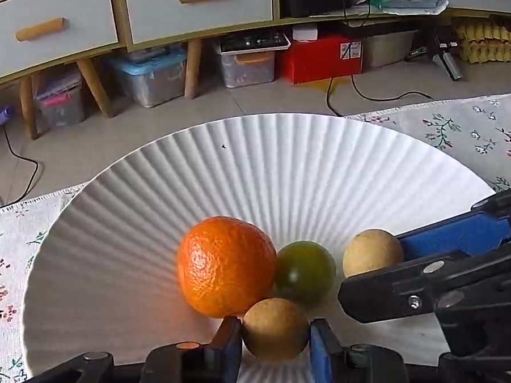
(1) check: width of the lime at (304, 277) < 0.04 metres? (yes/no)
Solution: yes
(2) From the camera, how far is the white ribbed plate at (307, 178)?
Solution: 0.217 metres
